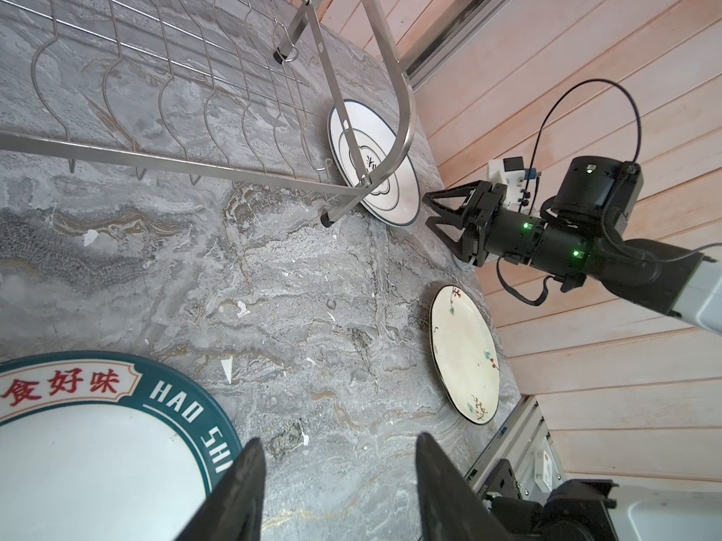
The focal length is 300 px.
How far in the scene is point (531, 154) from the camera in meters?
0.640

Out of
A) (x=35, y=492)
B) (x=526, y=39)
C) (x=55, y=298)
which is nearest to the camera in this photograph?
(x=35, y=492)

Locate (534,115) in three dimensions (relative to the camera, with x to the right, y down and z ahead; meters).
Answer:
(0.339, -0.285, 0.632)

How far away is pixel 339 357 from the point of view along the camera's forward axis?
32.4 cm

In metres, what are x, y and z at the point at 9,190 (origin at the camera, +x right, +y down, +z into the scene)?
(-0.225, -0.049, 0.180)

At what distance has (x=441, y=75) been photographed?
2.419 ft

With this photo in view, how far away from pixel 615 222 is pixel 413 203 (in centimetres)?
25.9

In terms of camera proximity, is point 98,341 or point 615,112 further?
point 615,112

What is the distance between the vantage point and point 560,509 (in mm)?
338

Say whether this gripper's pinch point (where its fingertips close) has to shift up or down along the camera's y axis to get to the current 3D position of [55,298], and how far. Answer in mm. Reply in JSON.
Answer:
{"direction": "up", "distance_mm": 37}

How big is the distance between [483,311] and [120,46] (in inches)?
25.40

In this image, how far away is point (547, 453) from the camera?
1.990ft

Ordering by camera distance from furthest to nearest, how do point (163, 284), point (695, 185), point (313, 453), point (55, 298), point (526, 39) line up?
point (526, 39)
point (695, 185)
point (313, 453)
point (163, 284)
point (55, 298)

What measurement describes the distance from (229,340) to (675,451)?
0.739 metres

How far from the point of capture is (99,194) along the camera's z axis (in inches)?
8.46

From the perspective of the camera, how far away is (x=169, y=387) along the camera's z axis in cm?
19.2

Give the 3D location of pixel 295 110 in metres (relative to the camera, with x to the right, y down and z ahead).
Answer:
(-0.090, -0.200, 0.407)

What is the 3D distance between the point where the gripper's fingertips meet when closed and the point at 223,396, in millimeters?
176

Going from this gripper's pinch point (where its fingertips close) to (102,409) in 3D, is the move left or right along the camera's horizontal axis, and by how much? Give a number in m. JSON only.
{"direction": "left", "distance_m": 0.151}

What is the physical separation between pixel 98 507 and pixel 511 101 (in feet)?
2.661

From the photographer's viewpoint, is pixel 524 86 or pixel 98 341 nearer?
pixel 98 341

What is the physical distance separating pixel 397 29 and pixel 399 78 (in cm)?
46.9

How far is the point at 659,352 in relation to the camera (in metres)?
0.545

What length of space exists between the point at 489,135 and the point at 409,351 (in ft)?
1.667

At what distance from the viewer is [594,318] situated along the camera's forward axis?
594mm

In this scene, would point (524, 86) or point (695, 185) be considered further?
point (524, 86)

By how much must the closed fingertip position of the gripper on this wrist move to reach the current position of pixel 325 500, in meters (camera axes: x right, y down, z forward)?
(-0.025, 0.137, 0.170)
